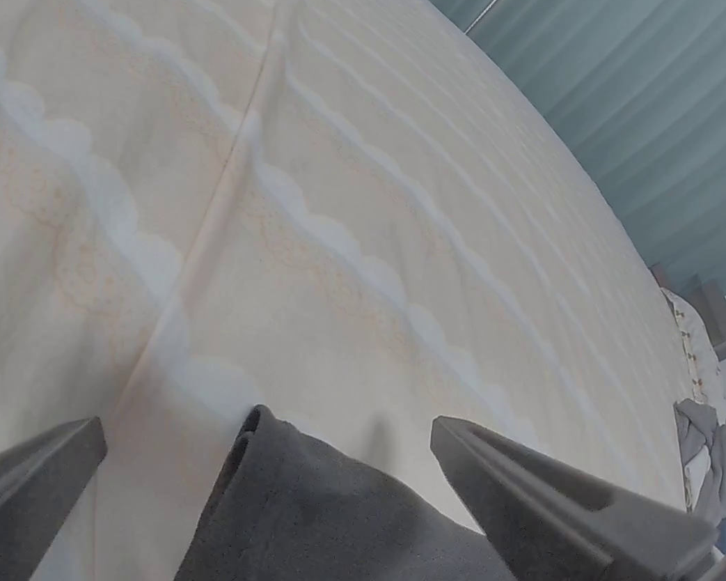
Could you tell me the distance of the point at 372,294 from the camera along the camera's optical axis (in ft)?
0.487

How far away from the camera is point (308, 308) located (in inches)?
4.88

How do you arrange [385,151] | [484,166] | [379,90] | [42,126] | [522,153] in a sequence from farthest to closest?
[522,153] → [484,166] → [379,90] → [385,151] → [42,126]

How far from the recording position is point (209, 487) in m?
0.080

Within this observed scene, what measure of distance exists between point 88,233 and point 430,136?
0.833 ft

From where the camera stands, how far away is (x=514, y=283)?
0.247 metres

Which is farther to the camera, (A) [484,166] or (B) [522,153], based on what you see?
(B) [522,153]

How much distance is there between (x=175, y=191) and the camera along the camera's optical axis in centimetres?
10.6

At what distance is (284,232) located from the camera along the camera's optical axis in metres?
0.131

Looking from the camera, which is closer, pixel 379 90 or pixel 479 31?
pixel 379 90

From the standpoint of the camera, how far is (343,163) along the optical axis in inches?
6.95

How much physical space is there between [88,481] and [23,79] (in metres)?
0.136

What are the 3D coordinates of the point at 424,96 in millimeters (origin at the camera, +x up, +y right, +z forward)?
(178, 65, 317)

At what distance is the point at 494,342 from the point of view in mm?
198

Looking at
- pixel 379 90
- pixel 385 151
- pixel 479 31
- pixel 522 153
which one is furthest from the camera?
pixel 479 31

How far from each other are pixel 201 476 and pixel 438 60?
540 mm

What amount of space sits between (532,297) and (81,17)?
1.056 feet

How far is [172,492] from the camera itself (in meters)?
0.073

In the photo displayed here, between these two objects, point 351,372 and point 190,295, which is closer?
point 190,295

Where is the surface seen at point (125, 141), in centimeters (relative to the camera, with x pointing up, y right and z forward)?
(5.1, -8.0, 10.0)

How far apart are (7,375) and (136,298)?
39 millimetres

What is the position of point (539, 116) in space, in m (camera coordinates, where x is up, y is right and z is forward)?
(0.459, 0.513, 0.929)

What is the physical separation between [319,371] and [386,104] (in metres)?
0.212
